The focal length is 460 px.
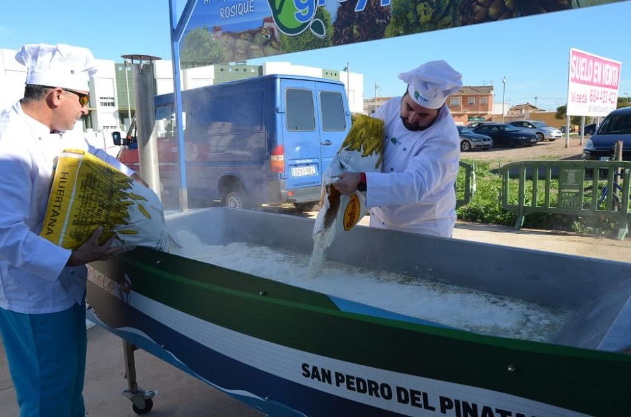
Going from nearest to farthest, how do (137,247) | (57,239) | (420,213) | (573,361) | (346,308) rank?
1. (573,361)
2. (346,308)
3. (57,239)
4. (137,247)
5. (420,213)

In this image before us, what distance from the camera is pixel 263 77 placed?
6.56m

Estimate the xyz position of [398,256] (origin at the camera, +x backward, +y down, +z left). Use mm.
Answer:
(-2443, 253, -441)

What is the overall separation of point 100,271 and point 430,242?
5.55 ft

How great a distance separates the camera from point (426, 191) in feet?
6.93

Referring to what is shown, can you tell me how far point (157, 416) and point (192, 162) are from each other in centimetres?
573

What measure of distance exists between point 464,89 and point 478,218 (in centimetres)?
5182

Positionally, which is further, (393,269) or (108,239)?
(393,269)

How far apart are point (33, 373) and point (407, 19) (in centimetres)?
307

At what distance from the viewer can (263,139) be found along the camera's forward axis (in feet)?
21.9

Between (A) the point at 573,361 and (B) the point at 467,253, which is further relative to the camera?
(B) the point at 467,253

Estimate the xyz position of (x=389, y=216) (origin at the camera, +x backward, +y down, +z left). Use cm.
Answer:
(-249, 4, -40)

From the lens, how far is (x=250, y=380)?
5.39ft

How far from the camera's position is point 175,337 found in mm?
1919

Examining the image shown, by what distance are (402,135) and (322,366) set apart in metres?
1.38

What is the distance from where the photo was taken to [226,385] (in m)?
1.76

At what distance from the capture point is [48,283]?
173 centimetres

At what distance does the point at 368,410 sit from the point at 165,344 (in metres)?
1.04

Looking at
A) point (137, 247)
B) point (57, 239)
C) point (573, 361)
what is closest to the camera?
point (573, 361)

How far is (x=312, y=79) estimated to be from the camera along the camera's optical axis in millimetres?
6980

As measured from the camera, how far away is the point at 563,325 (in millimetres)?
1848

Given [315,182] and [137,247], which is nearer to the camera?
[137,247]

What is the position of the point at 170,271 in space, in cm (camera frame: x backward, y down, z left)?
(-185, 25, 59)
